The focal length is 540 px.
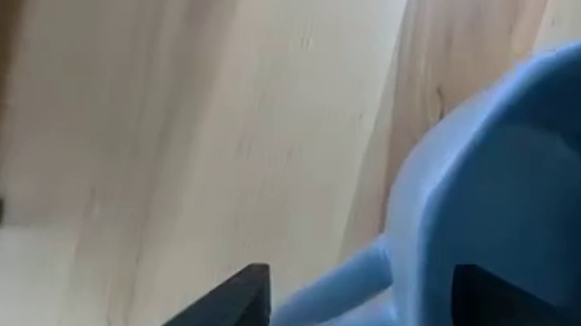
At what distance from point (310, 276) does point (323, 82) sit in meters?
0.065

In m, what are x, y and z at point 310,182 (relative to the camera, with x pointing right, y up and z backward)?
(0.007, -0.007, -0.179)

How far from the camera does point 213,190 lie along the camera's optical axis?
0.595ft

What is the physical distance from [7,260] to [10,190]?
0.024 m

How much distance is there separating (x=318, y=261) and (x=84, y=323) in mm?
83

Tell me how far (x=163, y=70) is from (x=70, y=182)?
4.9 cm

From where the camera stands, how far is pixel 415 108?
0.578ft

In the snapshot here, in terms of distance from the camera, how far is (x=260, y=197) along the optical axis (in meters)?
0.180

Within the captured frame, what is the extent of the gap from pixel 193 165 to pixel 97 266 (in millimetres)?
48

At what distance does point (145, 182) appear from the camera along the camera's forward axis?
18.3cm

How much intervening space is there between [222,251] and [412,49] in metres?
0.092

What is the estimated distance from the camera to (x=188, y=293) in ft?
0.599

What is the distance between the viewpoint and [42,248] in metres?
0.186

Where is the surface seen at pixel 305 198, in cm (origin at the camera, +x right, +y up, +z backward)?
(0.5, -1.2, -17.9)

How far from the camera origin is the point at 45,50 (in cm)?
18.4

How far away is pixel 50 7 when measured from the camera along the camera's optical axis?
18.4 cm

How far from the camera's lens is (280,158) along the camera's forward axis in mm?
179

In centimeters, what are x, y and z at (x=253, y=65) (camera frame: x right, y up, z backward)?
(-1.2, 3.1, -18.0)
